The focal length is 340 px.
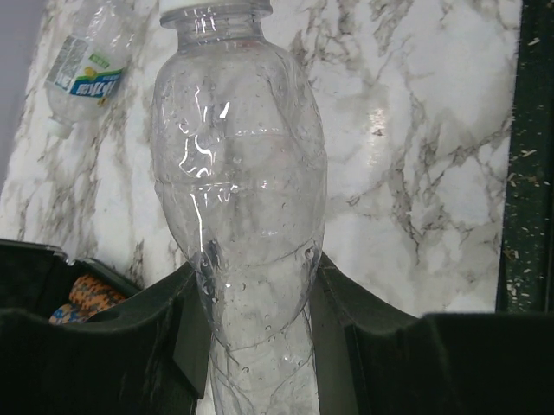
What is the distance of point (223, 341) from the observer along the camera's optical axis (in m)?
0.100

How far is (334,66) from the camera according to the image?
0.352m

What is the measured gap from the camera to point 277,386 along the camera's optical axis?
11.0 centimetres

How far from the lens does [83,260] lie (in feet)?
1.325

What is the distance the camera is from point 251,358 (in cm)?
10.3

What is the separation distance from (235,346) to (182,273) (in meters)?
0.028

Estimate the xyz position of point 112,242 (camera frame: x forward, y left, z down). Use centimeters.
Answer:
(44.0, 21.8, 4.0)

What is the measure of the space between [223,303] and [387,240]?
0.241 meters

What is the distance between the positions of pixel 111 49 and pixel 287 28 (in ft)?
0.791

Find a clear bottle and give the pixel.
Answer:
(238, 173)

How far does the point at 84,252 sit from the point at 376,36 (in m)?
0.447

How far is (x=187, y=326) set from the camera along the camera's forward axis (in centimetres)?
9.7

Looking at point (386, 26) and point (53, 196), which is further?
point (53, 196)

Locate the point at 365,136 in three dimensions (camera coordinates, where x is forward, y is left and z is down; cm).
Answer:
(32.9, -8.4, -7.3)

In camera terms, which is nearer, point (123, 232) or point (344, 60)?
point (344, 60)

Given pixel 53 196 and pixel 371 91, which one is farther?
pixel 53 196

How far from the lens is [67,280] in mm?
407

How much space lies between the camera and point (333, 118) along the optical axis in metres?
0.345
